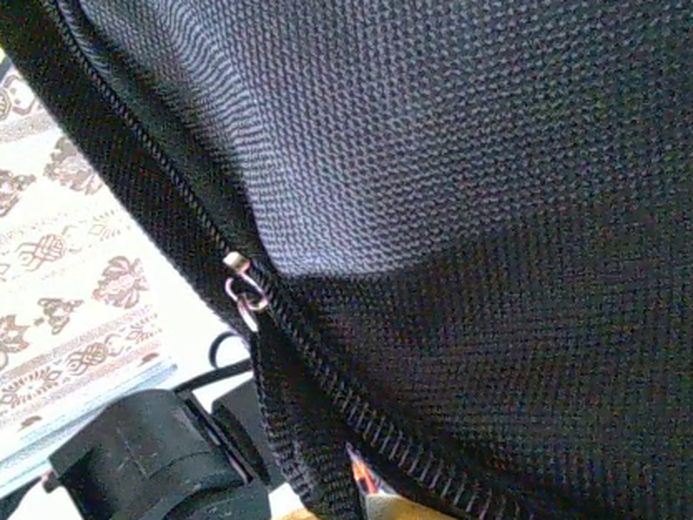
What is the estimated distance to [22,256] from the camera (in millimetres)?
574

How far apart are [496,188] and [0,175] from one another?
1.775ft

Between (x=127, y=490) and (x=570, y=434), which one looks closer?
(x=570, y=434)

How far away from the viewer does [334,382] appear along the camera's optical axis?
0.099 m

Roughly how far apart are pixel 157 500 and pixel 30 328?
38.7 centimetres

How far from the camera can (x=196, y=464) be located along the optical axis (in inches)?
12.09

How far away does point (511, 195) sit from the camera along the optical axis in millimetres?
82

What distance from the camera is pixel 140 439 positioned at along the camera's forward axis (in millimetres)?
319

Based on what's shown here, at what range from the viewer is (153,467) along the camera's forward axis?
30.8 cm

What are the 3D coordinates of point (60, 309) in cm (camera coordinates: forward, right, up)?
(62.6, -27.7, -4.8)

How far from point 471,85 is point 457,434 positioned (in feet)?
0.165

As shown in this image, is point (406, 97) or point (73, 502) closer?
point (406, 97)

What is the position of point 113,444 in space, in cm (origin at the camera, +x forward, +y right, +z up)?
(32.1, -11.6, -9.2)

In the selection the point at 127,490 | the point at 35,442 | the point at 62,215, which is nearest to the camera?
the point at 127,490

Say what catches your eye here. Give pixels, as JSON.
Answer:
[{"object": "black woven zipper pull strap", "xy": [311, 449]}, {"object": "metal slider", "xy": [245, 283]}]

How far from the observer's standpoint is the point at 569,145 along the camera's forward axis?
77 mm

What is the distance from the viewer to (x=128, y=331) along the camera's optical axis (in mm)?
694
